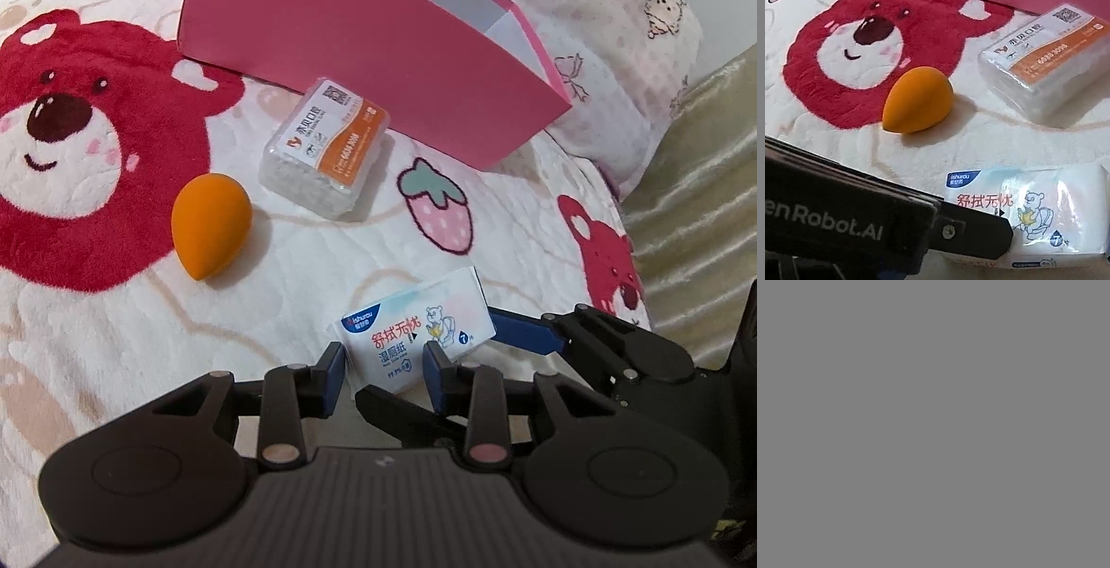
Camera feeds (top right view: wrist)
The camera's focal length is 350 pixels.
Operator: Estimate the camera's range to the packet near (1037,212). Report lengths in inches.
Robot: 5.1 inches.
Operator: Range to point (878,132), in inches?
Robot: 9.7 inches.
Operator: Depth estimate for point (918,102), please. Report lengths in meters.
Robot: 0.221 meters.
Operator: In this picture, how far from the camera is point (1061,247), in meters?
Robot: 0.120 meters.
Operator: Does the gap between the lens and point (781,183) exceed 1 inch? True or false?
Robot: True.
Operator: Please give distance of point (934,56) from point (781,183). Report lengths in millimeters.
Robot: 227 millimeters.
